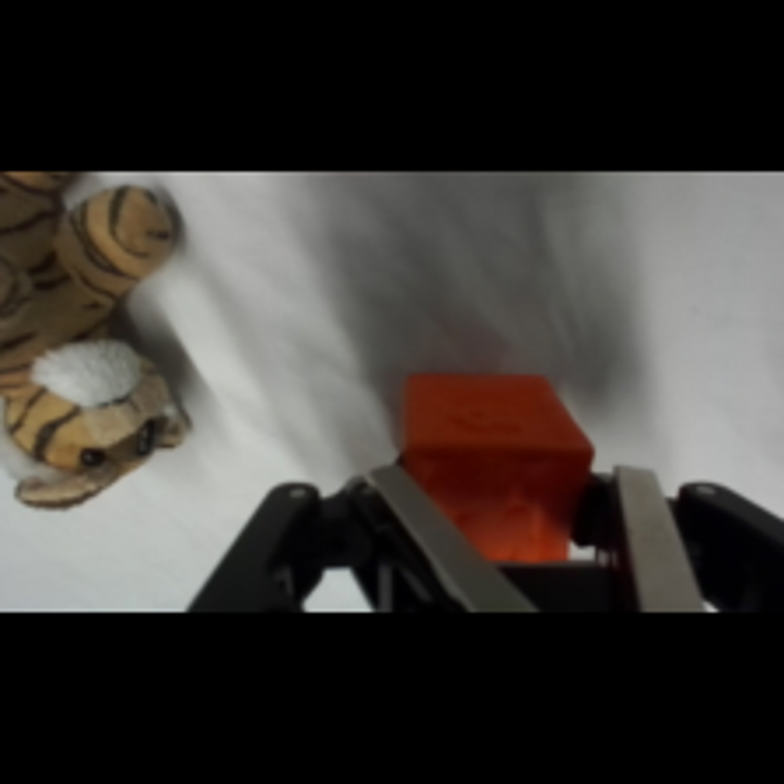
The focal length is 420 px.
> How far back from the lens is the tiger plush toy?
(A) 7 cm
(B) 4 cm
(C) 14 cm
C
